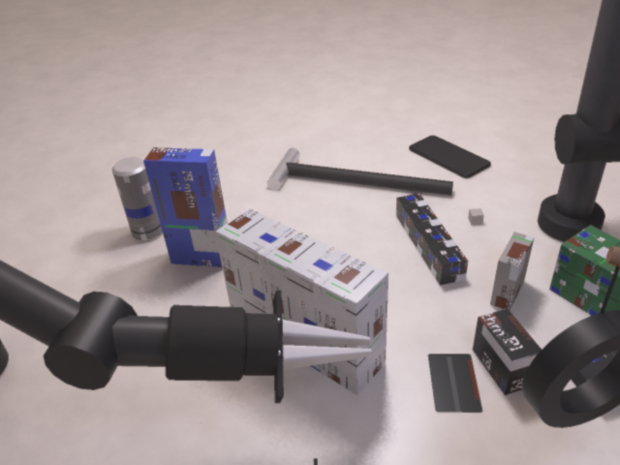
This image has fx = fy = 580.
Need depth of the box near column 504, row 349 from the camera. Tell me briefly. Around 0.660 m.
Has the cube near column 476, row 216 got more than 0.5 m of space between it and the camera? Yep.
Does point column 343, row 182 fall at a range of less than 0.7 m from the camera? Nope.
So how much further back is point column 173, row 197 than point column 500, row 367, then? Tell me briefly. Something like 0.147 m.
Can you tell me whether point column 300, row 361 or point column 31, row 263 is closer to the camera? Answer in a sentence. That would be point column 300, row 361.
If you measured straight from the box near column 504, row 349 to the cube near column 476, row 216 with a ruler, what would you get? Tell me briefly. ~0.318 m
